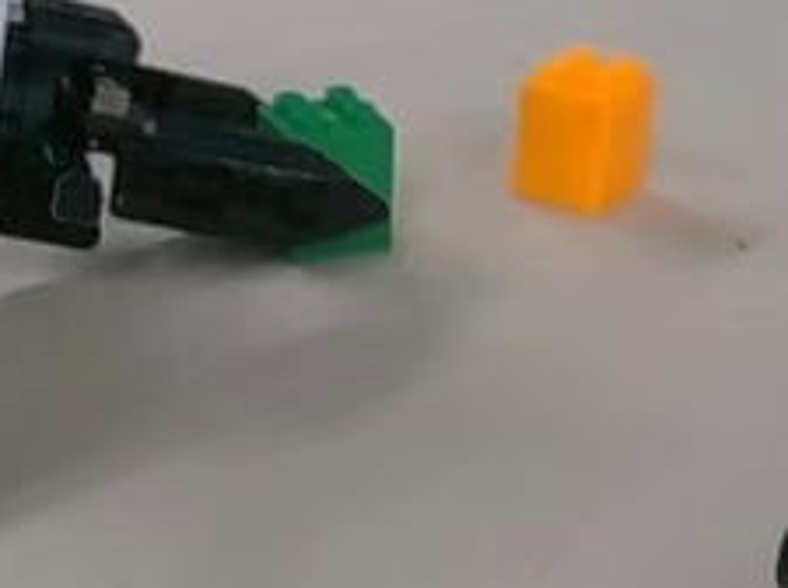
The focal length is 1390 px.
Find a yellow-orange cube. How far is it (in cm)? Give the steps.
Pixel: (590, 110)
Edge pixels: (576, 211), (594, 50)
Size in pixels = sqrt((594 - 576)**2 + (211 - 50)**2) = 162 px
Physical size ~ 4.9 cm
Depth = focal length * physical size / size in pixels = 1390 * 4.9 / 162 = 42.0 cm
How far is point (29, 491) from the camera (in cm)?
31.4
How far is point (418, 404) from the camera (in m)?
0.34
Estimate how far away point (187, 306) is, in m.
0.38
